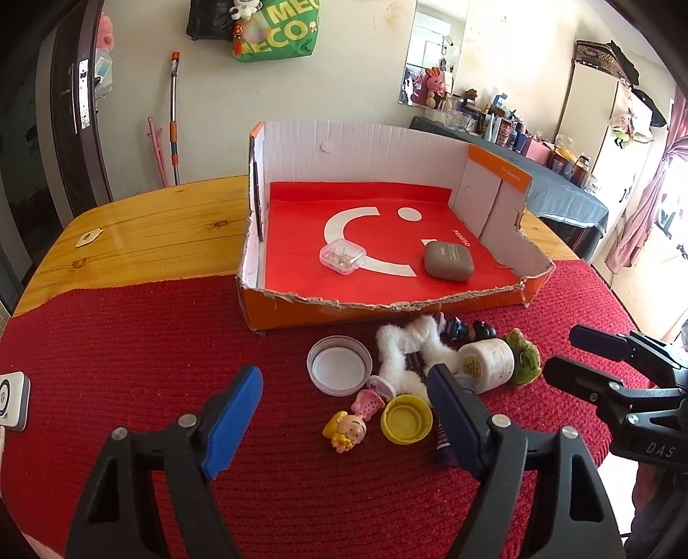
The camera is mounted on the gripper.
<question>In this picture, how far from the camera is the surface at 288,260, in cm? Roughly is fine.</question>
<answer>Estimated at 23 centimetres.</answer>
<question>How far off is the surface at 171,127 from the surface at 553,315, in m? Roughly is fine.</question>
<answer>~1.35 metres</answer>
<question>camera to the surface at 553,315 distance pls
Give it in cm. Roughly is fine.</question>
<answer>Roughly 23 centimetres from the viewpoint.</answer>
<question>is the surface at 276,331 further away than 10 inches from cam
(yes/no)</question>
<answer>No.</answer>
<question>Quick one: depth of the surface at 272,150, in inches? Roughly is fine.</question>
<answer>The surface at 272,150 sits about 10 inches away.</answer>
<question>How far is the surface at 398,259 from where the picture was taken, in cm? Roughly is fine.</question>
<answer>I'd estimate 25 centimetres.</answer>
